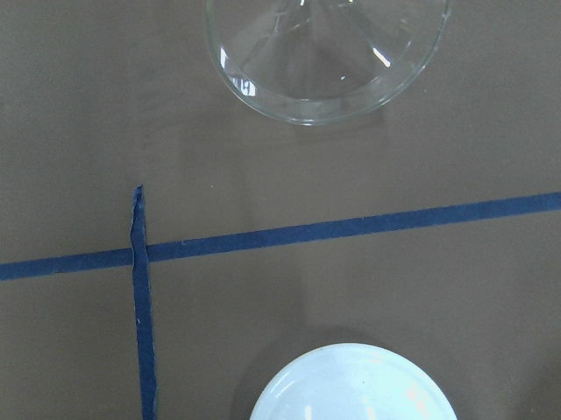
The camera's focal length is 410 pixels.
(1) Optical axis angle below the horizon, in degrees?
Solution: approx. 85°
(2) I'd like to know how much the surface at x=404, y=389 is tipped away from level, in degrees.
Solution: approx. 5°
